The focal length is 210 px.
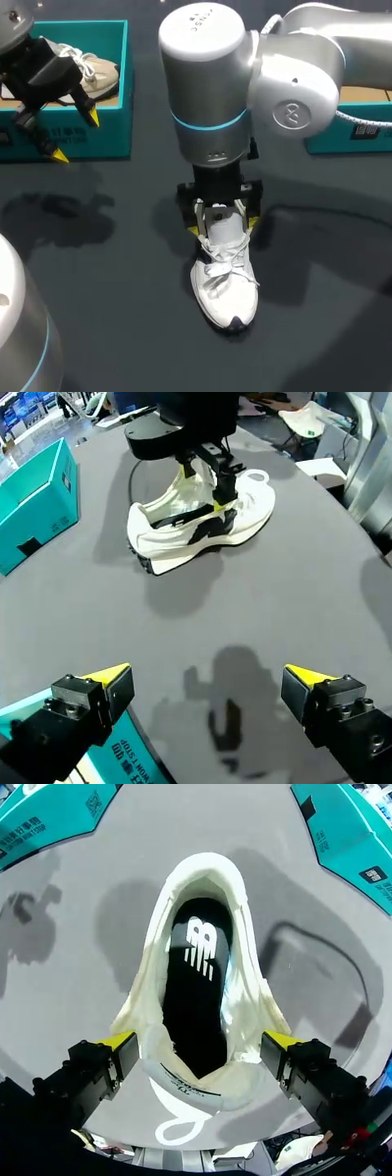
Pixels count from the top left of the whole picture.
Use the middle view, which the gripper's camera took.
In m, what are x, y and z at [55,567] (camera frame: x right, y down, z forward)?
(-0.327, -0.049, 0.401)

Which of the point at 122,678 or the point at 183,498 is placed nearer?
the point at 122,678

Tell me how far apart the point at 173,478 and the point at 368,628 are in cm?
55.3

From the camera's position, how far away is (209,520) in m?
0.31

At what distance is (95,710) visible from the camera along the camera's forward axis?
6.6 centimetres

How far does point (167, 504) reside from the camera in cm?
32.6

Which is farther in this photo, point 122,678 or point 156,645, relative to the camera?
point 156,645

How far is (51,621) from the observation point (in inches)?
13.71

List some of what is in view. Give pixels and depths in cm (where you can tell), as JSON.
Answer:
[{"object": "teal box", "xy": [23, 512]}, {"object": "shoe", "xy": [203, 525], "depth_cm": 31.4}]

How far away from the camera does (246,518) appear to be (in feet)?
1.13

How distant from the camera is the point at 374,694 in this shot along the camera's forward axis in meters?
0.23

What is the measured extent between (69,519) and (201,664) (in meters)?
0.45

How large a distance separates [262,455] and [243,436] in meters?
0.14

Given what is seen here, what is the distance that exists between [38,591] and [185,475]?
40.1 cm

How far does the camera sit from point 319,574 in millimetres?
334

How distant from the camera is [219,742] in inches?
9.60

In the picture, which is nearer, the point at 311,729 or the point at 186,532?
the point at 311,729

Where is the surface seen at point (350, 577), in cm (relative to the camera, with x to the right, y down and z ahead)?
(29.9, -2.3, 32.5)
